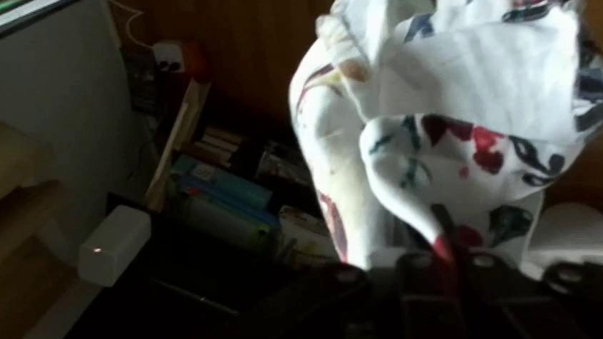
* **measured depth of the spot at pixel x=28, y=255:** 120.0cm
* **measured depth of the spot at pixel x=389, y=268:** 13.2cm
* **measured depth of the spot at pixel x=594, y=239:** 147.2cm
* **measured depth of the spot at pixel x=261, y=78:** 175.7cm
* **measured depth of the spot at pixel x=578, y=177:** 161.0cm
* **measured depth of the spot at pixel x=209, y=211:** 162.9cm
